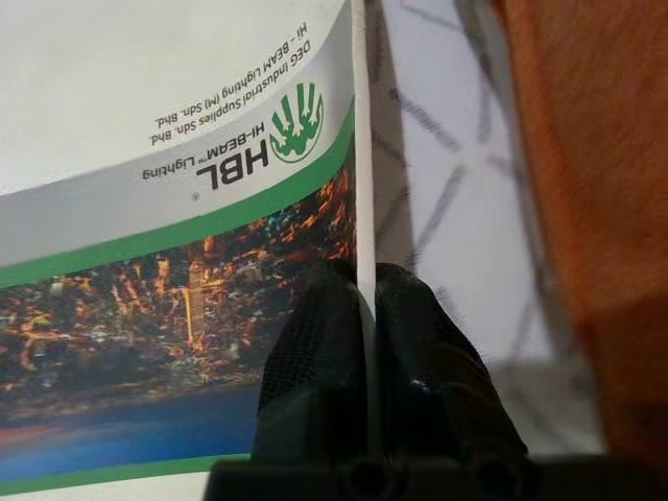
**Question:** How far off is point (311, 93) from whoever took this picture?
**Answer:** Maybe 5.2 inches.

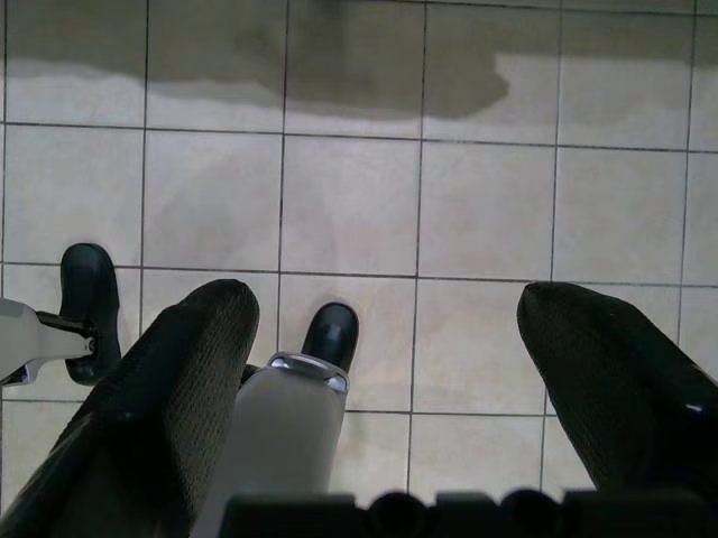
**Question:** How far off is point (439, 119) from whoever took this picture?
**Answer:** Maybe 24.5 inches.

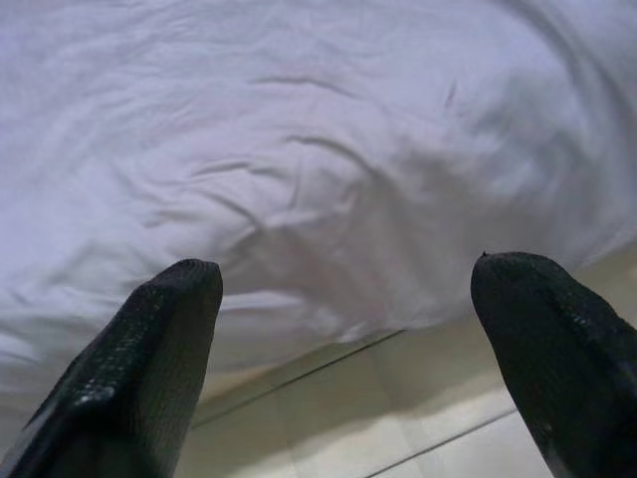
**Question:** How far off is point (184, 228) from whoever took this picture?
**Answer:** Maybe 14.3 inches.

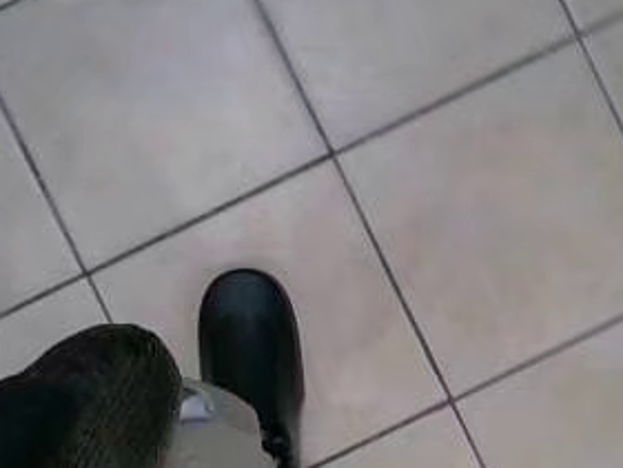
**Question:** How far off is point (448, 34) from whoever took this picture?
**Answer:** Maybe 25.0 inches.

